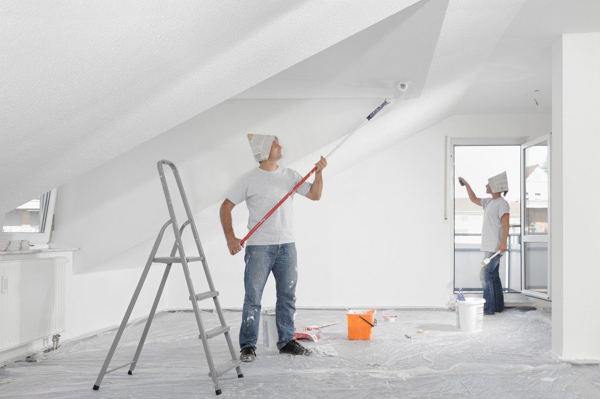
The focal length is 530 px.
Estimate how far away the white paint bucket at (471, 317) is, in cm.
423.4
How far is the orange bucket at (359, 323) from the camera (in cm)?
386.7
